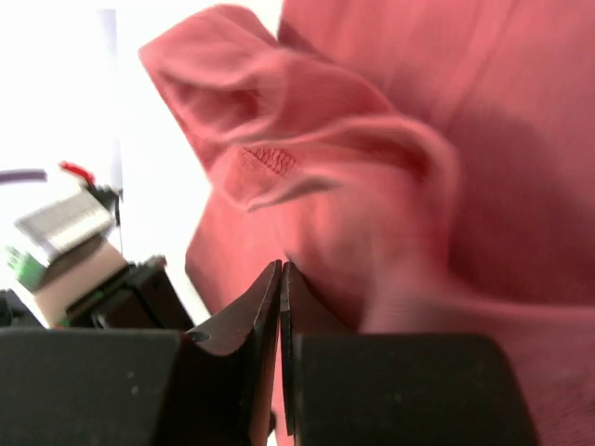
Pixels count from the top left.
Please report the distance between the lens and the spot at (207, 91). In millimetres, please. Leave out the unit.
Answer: 143
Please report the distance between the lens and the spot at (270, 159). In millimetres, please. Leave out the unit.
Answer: 143
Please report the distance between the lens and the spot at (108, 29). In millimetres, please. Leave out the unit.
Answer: 522
